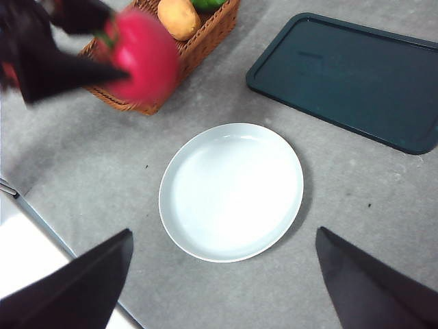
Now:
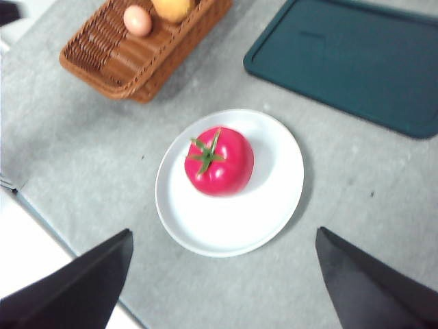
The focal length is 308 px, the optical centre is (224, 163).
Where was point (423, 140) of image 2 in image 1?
[418, 155]
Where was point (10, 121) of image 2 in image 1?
[16, 129]
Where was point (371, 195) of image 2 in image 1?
[369, 205]
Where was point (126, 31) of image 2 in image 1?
hidden
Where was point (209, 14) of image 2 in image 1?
[214, 33]
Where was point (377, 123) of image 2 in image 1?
[373, 137]
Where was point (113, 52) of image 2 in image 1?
hidden
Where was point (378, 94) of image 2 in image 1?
[374, 111]
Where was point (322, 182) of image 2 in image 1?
[321, 193]
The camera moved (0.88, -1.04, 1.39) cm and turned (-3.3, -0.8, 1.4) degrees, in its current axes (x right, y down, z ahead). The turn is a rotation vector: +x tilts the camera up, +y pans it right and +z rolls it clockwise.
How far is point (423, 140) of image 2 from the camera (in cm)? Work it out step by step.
Same point in image 1: (418, 155)
Lens distortion: small
Without the rotation = (418, 155) rotated by (3.3, 0.8, -1.4) degrees = (424, 132)
Shift in y = 132 - 140 = -8 px, too small to triangulate
Depth by eye ≈ 33.7 cm
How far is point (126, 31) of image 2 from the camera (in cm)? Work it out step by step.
Same point in image 1: hidden, so can't triangulate
Depth by eye ≈ 54.2 cm
